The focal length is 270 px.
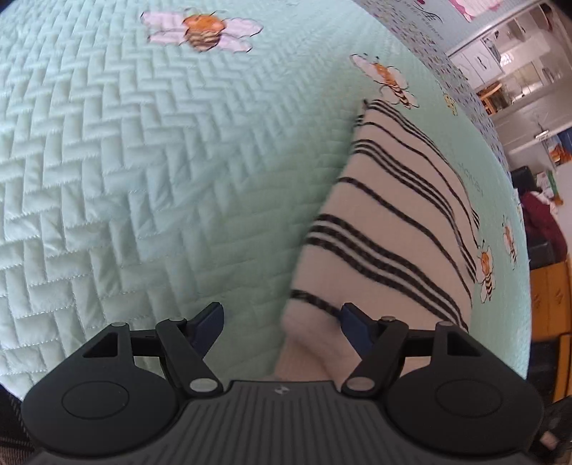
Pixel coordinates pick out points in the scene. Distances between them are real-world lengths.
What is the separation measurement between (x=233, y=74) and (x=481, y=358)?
0.911 feet

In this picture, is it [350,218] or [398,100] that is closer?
[350,218]

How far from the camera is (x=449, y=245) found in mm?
228

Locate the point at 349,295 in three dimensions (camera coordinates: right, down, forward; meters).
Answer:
(0.046, 0.035, 0.172)

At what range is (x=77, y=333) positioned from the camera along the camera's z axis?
0.113m

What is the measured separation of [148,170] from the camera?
158 mm

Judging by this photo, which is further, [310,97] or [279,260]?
[310,97]

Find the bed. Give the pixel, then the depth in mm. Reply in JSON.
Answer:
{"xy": [143, 161], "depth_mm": 157}

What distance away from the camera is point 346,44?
1.184 feet

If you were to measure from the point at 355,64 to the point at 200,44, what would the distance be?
0.849 ft

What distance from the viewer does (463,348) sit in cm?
7.4

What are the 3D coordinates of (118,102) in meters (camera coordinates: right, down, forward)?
(-0.126, -0.109, 0.156)

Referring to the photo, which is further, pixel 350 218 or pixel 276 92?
pixel 276 92

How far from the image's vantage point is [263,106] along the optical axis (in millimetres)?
224

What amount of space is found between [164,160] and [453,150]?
564 mm

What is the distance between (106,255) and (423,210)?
249 mm

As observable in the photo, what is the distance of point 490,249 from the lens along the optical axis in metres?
0.439

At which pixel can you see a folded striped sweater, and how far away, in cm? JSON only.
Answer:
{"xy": [386, 229], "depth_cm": 19.5}

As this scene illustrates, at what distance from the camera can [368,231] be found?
0.188 m
